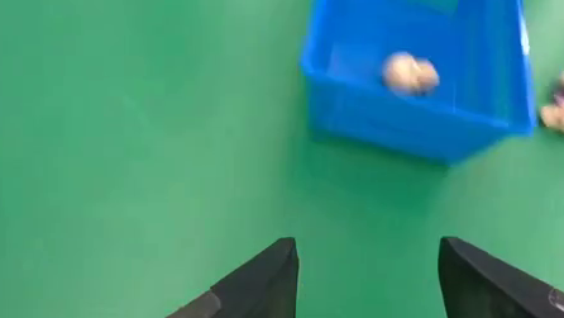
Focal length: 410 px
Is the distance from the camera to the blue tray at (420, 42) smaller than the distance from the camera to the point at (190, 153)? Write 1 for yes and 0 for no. 0
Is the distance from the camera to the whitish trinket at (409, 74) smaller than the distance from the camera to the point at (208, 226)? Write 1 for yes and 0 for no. 0
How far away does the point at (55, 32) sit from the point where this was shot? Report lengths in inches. 9.5in
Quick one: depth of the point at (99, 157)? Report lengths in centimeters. 20.4cm
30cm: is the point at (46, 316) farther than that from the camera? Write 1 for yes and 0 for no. 0
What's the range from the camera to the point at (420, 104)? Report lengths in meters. 0.171m
